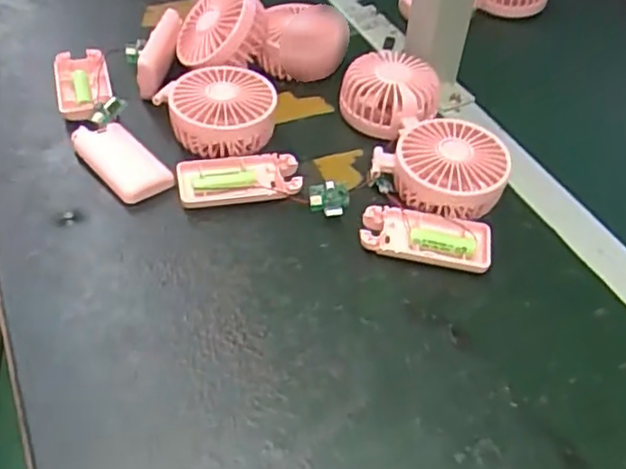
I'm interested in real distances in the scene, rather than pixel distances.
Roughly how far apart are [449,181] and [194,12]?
31.0cm

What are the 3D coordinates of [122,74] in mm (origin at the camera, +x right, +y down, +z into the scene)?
(-189, -159, 640)

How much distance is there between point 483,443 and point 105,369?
0.761ft

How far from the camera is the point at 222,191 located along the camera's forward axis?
0.500 metres

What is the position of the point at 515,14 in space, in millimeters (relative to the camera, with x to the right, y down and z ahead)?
(250, -273, 798)

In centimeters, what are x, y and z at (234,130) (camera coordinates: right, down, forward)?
(-6.2, -8.2, 50.9)

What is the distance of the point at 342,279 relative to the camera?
45.8 centimetres

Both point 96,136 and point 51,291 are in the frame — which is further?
point 96,136

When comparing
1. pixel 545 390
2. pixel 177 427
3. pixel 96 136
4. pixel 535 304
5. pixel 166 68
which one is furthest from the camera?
pixel 166 68

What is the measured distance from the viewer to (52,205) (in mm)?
483

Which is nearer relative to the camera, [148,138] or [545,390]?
[545,390]

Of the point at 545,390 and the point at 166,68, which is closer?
the point at 545,390

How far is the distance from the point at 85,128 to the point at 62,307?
16.9 cm

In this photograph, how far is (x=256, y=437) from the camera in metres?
0.370

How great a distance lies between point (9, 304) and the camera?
0.426 m

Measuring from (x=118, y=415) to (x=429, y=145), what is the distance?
11.66 inches

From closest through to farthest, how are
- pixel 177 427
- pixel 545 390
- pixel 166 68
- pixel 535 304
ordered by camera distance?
pixel 177 427, pixel 545 390, pixel 535 304, pixel 166 68

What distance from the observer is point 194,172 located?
0.504 m

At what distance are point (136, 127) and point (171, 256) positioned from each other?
0.151 metres

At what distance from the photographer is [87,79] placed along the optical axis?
58.1 centimetres

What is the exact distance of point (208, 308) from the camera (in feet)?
1.411

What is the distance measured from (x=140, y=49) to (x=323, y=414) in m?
0.392

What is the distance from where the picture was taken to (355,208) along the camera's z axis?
499 millimetres
